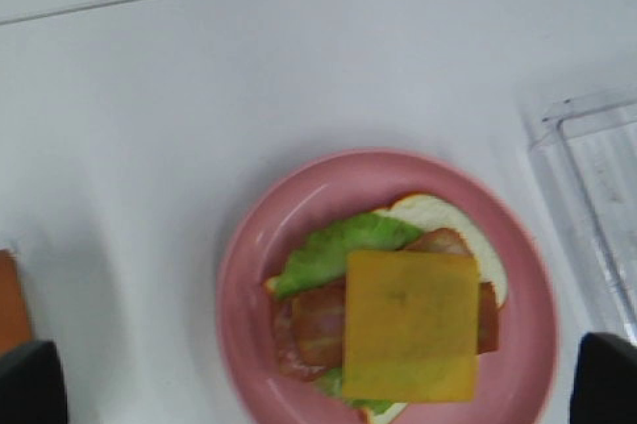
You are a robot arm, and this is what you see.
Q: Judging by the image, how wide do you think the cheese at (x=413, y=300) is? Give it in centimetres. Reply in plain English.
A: About 7.8 centimetres, judging by the image.
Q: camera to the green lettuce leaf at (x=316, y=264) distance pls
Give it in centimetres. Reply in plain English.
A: The camera is 38.5 centimetres from the green lettuce leaf at (x=316, y=264).
